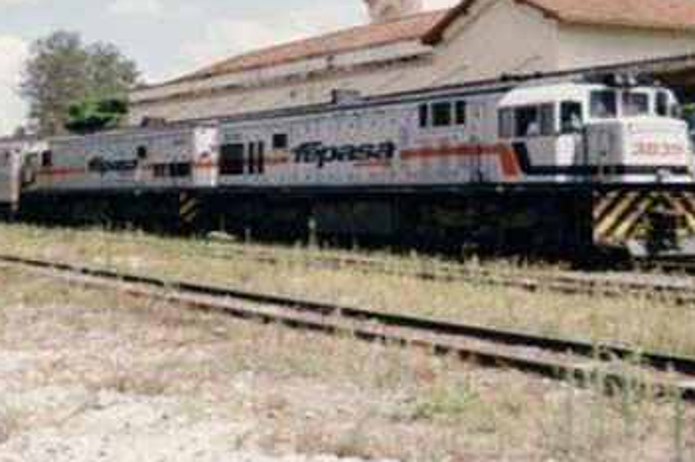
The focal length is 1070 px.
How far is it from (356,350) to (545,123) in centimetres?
782

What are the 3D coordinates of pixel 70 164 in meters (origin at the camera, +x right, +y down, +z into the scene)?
(-8.56, -2.04, 32.83)

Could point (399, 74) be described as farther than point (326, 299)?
Yes

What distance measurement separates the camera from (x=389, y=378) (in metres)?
8.56

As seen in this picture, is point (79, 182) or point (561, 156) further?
point (79, 182)

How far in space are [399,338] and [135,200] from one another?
68.1 feet

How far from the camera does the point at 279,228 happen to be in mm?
24018

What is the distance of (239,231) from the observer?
1037 inches

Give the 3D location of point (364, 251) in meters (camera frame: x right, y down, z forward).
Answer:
(0.32, 0.39, 20.41)

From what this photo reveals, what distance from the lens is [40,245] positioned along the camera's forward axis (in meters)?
23.9

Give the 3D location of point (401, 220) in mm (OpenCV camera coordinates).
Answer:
(1015, -208, 20107)

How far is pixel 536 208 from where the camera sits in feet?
56.0

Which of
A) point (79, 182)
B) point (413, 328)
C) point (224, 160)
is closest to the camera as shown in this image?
point (413, 328)

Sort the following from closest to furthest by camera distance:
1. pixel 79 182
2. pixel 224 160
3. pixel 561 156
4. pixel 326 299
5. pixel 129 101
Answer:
pixel 326 299, pixel 561 156, pixel 224 160, pixel 79 182, pixel 129 101

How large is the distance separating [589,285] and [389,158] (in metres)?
7.10

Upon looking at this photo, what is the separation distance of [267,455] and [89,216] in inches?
1039

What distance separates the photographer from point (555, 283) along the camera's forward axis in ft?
44.9

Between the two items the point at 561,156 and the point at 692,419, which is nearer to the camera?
the point at 692,419

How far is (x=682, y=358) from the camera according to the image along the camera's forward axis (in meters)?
8.65

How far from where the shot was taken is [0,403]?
804 centimetres

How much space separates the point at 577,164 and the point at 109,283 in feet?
23.4

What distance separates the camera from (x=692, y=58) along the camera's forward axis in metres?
18.0

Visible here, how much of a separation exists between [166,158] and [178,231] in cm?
192
